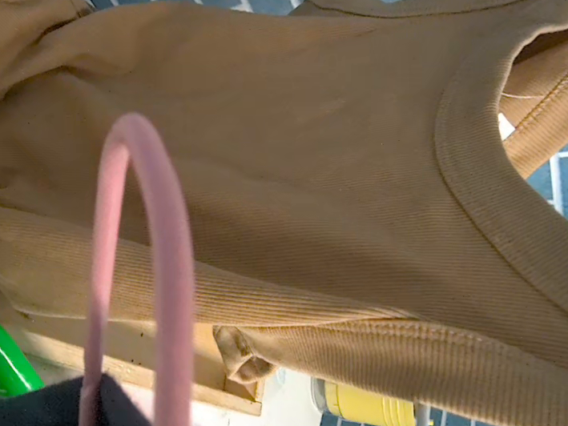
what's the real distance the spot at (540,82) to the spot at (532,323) A straight line from the spot at (540,82) to the spot at (532,323) would be 14.9 cm long.
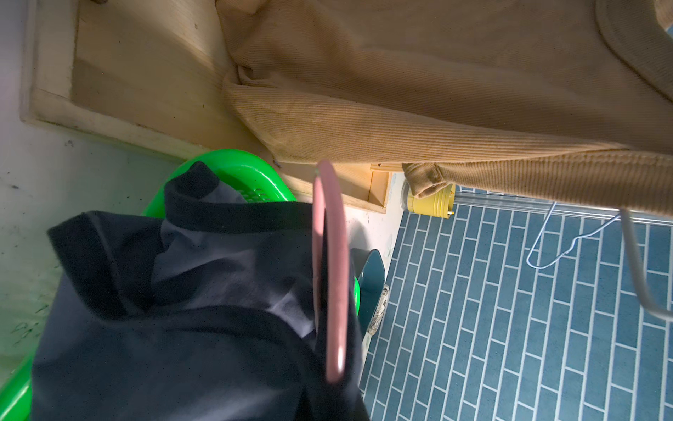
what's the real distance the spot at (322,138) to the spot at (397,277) A straight line from the spot at (322,138) to the spot at (397,277) would be 80.8 cm long.
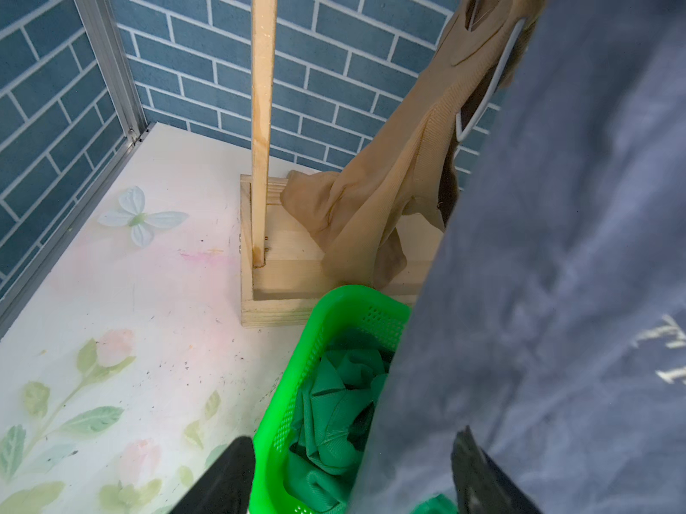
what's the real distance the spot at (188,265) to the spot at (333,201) A straight line from the spot at (188,265) to the spot at (333,201) would be 24.8 cm long.
